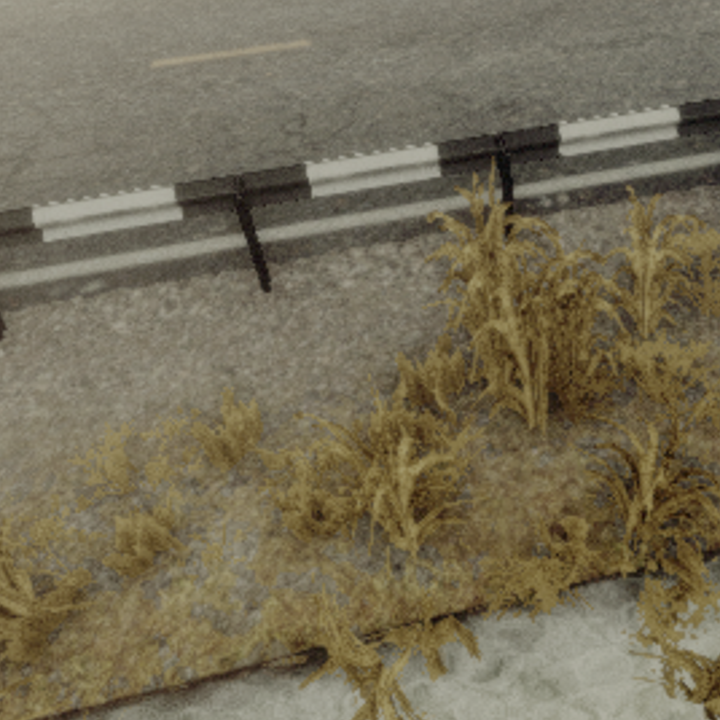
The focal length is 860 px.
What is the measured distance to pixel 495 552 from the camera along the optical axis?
5.10m

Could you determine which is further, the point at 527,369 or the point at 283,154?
the point at 283,154

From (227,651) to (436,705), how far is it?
119cm

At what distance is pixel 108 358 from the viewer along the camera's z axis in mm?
6936

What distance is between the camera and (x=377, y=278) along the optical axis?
7041 mm

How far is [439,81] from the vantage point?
8.87 meters

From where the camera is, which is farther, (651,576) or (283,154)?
(283,154)

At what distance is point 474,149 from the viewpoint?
6.67 metres

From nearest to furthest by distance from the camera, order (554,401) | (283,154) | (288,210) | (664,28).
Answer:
(554,401), (288,210), (283,154), (664,28)

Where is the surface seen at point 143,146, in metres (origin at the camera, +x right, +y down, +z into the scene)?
(-2.00, -2.11, 8.80)

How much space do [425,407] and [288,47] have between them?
5810 millimetres

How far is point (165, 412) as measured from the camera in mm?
6399

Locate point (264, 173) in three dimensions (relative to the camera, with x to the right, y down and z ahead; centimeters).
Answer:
(-68, -146, 681)

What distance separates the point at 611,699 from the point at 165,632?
2507 millimetres

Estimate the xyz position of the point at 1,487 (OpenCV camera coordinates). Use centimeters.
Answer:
(-218, 76, 619)

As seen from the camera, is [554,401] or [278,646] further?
[554,401]

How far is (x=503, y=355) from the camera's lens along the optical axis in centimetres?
501

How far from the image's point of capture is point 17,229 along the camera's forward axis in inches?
273

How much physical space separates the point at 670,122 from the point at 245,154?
4.01 metres

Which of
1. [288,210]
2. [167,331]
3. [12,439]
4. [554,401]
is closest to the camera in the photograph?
[554,401]

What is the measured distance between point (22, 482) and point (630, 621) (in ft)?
12.9

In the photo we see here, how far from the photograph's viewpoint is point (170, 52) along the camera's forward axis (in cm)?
1036

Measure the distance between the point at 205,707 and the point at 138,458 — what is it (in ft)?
5.63
